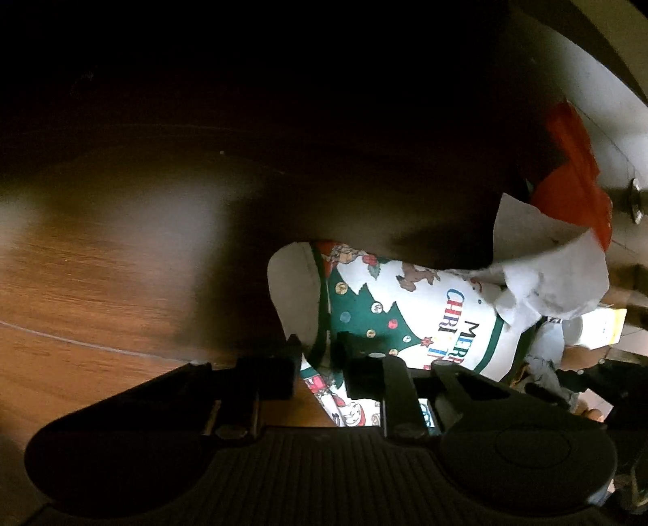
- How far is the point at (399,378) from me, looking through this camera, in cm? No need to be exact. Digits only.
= 8
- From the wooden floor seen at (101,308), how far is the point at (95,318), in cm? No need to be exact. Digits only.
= 1
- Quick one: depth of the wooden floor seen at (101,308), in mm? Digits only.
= 147
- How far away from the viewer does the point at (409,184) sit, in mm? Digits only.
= 174
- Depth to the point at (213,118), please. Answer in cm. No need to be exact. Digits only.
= 14
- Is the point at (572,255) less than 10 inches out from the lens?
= yes
